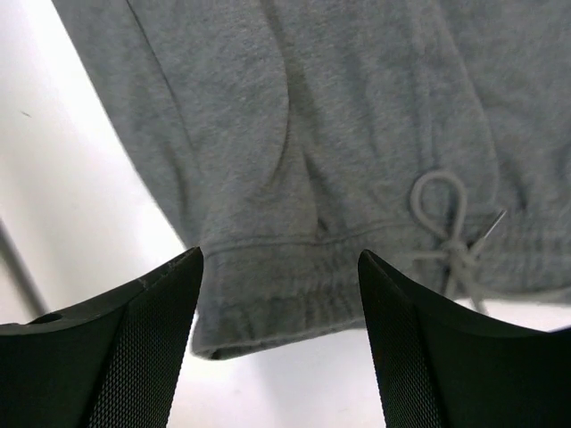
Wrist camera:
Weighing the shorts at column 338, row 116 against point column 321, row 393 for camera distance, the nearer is the shorts at column 338, row 116.
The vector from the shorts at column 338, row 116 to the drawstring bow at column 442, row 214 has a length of 0.092 m.
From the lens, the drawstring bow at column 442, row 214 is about 0.225 m away.
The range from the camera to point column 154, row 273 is 0.112 m.
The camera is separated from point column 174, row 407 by 0.293 m.
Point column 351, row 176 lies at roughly 0.224 m from the camera.
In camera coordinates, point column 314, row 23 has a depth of 0.207 m.
